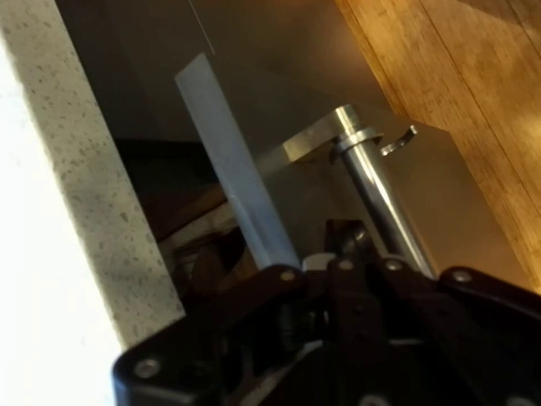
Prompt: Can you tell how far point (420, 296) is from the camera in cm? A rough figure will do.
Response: 10

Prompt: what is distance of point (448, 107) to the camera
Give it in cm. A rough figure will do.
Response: 94

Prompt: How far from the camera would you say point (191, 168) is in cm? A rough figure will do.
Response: 31

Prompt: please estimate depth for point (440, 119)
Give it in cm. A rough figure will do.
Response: 95

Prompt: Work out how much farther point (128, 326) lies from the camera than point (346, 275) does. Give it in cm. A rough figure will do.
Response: 4

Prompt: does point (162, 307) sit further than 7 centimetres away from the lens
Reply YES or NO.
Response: YES.

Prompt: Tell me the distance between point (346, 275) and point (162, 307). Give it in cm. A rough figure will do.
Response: 9

